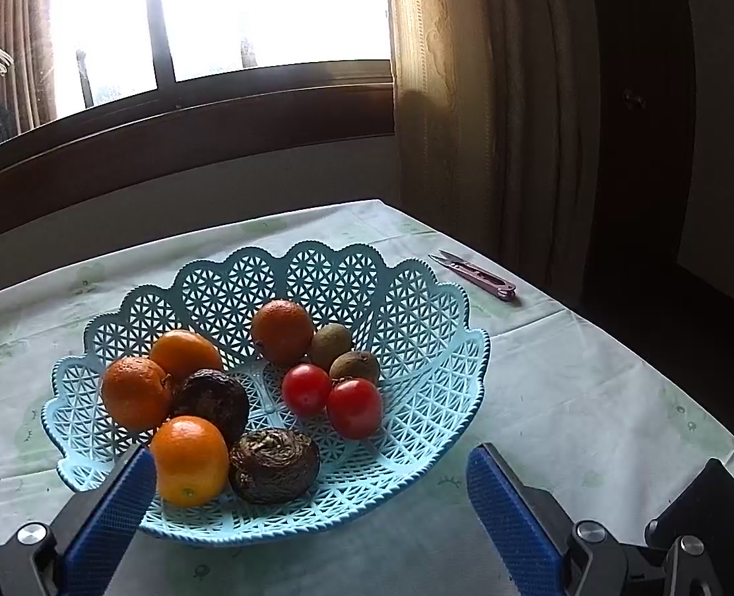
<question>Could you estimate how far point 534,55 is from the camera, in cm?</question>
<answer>68.0 centimetres</answer>
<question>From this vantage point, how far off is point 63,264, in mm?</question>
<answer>606 millimetres</answer>
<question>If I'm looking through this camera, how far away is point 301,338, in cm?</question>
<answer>23.8 centimetres</answer>
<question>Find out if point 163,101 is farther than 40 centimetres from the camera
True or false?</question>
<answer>true</answer>
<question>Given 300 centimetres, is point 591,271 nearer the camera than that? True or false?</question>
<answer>true</answer>
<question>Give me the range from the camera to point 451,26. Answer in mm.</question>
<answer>641 millimetres</answer>
